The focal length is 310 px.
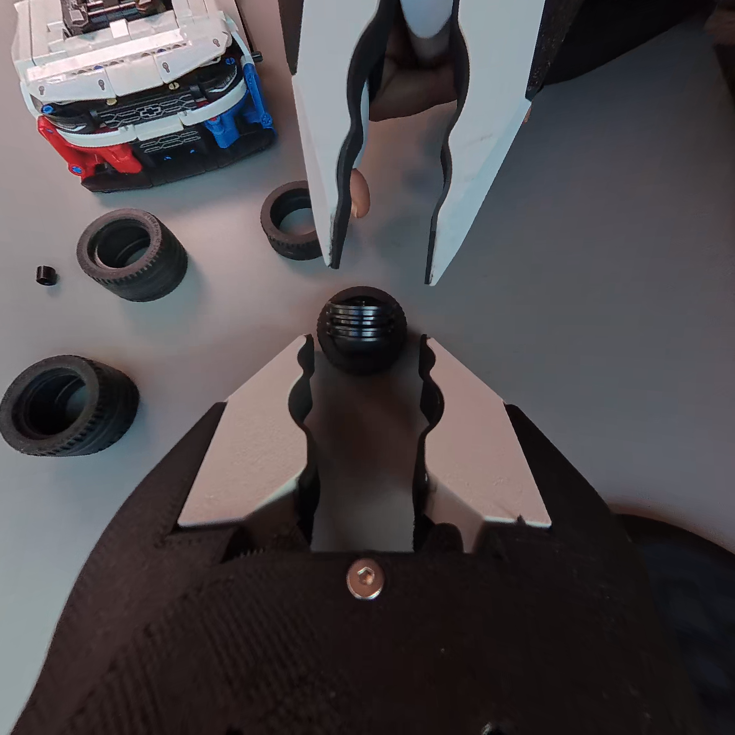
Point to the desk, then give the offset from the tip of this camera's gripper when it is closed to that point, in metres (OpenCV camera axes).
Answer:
(596, 318), offset (0.117, -0.011, 0.005)

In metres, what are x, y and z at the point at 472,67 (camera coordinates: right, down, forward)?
(0.033, -0.095, 0.097)

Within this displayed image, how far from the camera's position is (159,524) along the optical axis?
0.061m

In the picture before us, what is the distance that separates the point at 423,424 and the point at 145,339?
149 millimetres

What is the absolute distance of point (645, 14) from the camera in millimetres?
198

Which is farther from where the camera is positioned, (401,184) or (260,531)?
(401,184)

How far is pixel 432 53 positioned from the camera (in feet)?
0.444

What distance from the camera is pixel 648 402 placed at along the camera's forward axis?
0.145m

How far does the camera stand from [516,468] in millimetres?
73

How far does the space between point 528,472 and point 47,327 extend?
23.1 centimetres

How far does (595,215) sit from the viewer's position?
175 mm

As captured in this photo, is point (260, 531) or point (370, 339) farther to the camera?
point (370, 339)

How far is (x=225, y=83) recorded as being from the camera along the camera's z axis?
0.165 m

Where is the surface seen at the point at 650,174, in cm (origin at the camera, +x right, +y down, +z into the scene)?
(16.7, -11.4, 18.2)

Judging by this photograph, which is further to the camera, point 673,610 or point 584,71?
point 584,71

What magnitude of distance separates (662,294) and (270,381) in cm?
19.8

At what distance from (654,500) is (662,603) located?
0.041 meters

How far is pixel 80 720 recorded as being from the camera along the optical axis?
1.47 inches
